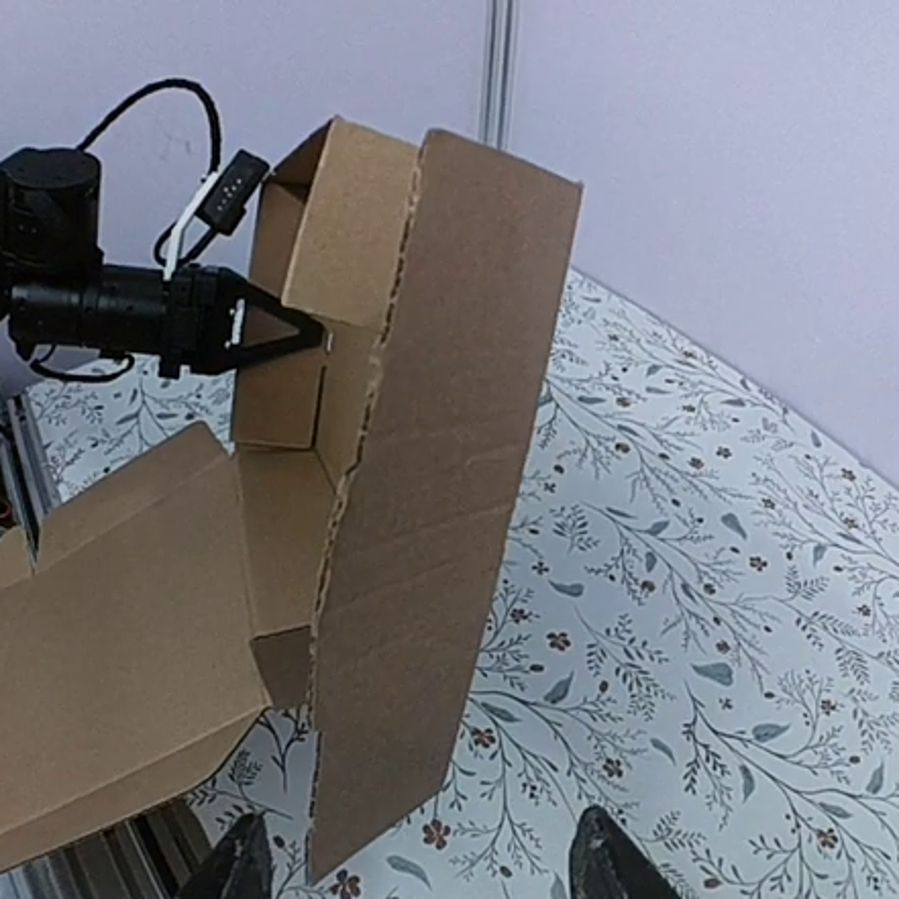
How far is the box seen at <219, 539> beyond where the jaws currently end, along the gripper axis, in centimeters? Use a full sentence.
Moving straight along its axis, the tool tip reaches the level of the box seen at <219, 539> after 26.4 centimeters.
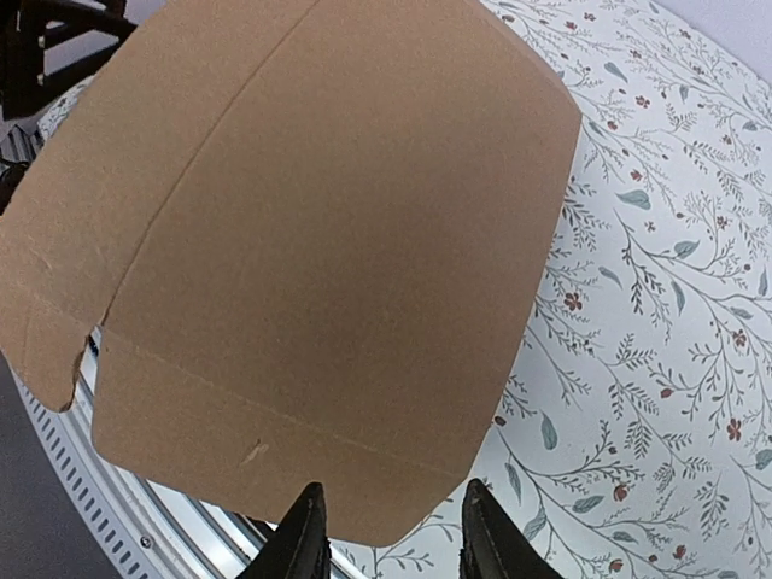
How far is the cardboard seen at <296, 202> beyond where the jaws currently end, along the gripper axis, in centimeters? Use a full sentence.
Moving straight along its axis, the tool tip reaches the level of the cardboard seen at <296, 202> after 9.0 centimeters.
